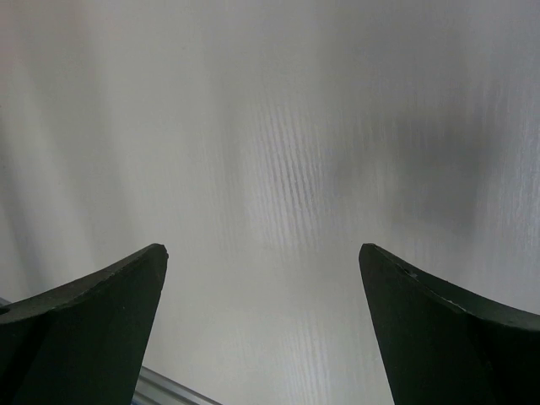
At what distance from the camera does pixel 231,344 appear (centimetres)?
27.3 centimetres
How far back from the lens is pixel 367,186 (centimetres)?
17.5 centimetres
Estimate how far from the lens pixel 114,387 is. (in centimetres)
10.2 centimetres
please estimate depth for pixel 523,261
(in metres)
0.146 metres
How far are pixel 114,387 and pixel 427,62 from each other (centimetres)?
17.3 centimetres
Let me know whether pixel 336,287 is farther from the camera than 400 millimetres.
no
